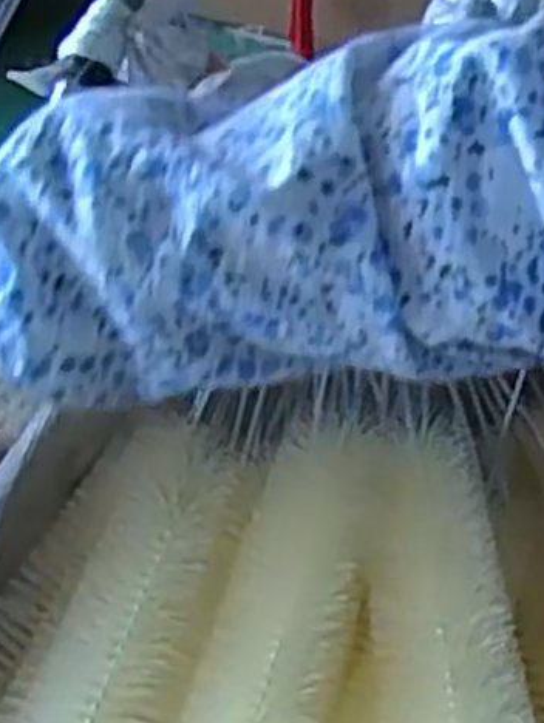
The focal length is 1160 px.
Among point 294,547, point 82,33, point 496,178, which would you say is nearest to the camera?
point 496,178

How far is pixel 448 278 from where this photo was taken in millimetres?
293

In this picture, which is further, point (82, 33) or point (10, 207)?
point (82, 33)

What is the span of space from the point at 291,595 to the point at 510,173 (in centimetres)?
12.3

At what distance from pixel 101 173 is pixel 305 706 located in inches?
5.46

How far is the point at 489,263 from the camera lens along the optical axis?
291 mm

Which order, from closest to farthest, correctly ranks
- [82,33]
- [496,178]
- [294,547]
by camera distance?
[496,178] → [294,547] → [82,33]

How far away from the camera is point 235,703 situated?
0.296 meters

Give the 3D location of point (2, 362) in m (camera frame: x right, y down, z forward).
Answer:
(-0.073, 0.000, 0.312)

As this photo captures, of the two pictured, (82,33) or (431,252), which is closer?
(431,252)

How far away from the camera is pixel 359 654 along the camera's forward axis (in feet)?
0.962

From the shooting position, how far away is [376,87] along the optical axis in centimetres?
30.8

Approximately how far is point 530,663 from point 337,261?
13.1cm

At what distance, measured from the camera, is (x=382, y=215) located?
0.962 feet

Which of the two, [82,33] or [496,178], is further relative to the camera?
[82,33]

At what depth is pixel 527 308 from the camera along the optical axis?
29.8cm

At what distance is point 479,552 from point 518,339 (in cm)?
5.5

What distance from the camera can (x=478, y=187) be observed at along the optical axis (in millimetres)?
286

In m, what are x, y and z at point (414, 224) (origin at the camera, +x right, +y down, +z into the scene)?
(0.036, -0.035, 0.290)

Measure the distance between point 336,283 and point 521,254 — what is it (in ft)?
0.154

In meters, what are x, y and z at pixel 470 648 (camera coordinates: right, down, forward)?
(0.047, 0.067, 0.284)

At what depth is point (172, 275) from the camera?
28.9 centimetres
